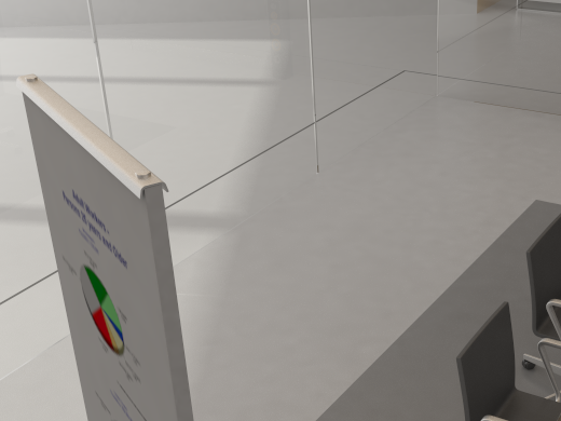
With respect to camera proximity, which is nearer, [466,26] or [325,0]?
[325,0]

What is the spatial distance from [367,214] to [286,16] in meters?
1.34

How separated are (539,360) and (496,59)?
3.84 m

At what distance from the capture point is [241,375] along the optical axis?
180 inches

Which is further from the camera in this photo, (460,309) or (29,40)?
(460,309)

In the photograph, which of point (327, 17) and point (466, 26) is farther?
point (466, 26)

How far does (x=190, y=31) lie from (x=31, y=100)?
352 cm

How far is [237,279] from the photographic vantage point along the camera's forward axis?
5438 millimetres

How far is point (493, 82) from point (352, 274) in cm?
303

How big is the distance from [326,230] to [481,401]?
2.67m

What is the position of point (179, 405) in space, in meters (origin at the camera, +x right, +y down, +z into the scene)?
(-0.17, 0.32, 1.58)

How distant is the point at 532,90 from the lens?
756cm

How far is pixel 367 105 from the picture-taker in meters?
7.14

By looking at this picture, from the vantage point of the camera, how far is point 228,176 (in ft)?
19.3

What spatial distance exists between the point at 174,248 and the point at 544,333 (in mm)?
2393

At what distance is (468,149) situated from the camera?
6.98 metres

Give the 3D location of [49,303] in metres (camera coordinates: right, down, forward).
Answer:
(-1.16, 0.47, 4.85)

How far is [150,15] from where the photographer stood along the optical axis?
5.06 meters

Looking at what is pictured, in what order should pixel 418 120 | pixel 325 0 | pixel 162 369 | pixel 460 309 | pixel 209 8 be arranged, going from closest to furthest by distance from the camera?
1. pixel 162 369
2. pixel 460 309
3. pixel 209 8
4. pixel 325 0
5. pixel 418 120

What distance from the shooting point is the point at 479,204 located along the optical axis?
20.1ft

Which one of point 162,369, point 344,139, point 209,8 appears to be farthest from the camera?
point 344,139

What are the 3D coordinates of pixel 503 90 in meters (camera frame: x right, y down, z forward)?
(1.81, -0.97, 7.71)

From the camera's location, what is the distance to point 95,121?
488 cm
